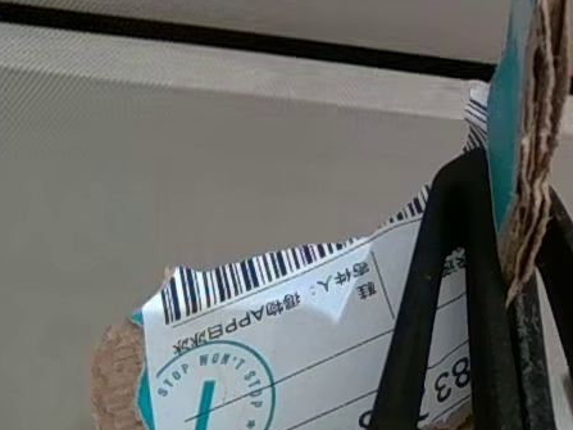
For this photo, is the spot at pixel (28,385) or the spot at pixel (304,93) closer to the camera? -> Looks like the spot at pixel (304,93).
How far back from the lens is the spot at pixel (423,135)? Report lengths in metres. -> It's roughly 0.268m from the lens.
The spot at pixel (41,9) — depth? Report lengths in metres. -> Depth: 0.260m.
